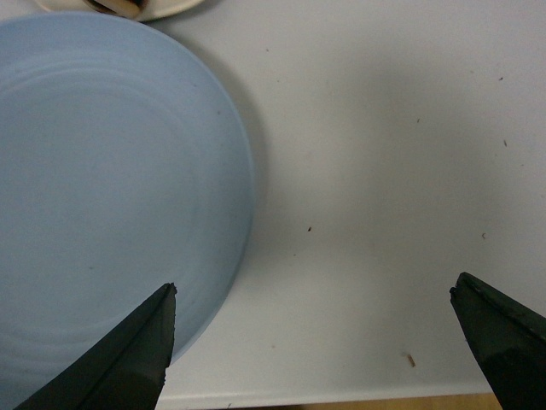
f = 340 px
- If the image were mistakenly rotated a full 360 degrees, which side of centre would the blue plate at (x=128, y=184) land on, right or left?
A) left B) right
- A
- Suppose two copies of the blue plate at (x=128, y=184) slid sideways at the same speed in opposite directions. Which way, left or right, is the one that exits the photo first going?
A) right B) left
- B
